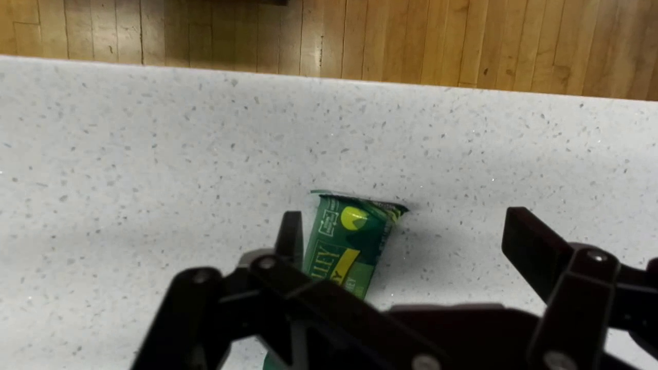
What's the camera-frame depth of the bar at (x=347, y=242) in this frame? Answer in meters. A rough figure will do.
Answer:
Approximately 0.21 m.
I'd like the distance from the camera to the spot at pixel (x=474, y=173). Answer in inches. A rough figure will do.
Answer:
Its depth is about 9 in.
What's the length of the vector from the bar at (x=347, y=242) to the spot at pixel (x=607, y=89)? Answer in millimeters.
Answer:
That's roughly 1370 mm.
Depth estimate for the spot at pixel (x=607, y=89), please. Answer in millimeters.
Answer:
The spot at pixel (x=607, y=89) sits about 1209 mm away.
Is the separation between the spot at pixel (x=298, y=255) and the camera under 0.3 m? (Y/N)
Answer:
Y
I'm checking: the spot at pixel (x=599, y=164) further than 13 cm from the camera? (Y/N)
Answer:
Y
